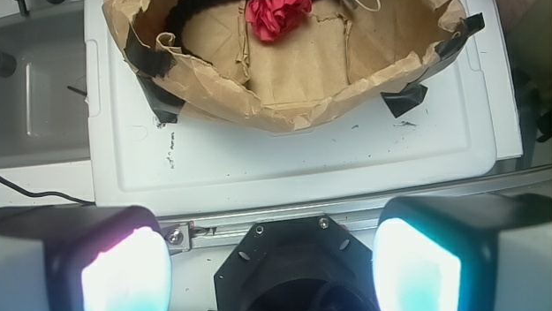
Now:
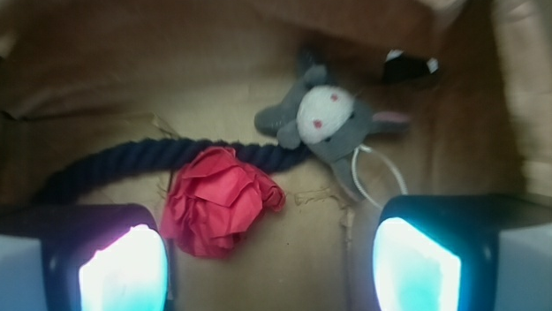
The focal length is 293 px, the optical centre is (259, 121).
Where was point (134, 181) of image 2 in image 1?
[224, 5]
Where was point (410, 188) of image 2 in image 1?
[387, 11]
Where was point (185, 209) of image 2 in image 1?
[258, 6]
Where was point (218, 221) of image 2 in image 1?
[277, 2]
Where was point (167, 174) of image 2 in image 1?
[244, 0]
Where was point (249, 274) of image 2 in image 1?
[290, 56]
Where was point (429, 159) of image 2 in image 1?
out of view
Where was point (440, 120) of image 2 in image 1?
out of view
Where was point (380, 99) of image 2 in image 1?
out of view
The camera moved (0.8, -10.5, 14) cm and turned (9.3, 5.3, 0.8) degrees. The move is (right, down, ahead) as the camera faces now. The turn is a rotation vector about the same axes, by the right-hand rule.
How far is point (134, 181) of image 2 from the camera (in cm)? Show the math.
Match in image 1: (224, 5)
Lens distortion: small
With the camera's turn undone = (224, 5) rotated by (-9.3, -5.3, -0.8) degrees = (197, 56)
Disparity in y = 56 - 181 = -125 px
Pixels from centre = 56 - 121 = -65 px
Depth = (focal length · move down - pixels from centre · move ahead) / disparity = (293 · (-10.5) - (-65) · 14) / (-125) = (-3076.5 - (-910)) / (-125) = -2166.5 / (-125) = 17.3 cm
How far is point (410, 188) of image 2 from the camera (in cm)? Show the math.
Match in image 1: (387, 11)
Lens distortion: small
With the camera's turn undone = (387, 11) rotated by (-9.3, -5.3, -0.8) degrees = (350, 64)
Disparity in y = 64 - 188 = -124 px
Pixels from centre = 64 - 121 = -57 px
Depth = (focal length · move down - pixels from centre · move ahead) / disparity = (293 · (-10.5) - (-57) · 14) / (-124) = (-3076.5 - (-798)) / (-124) = -2278.5 / (-124) = 18.4 cm
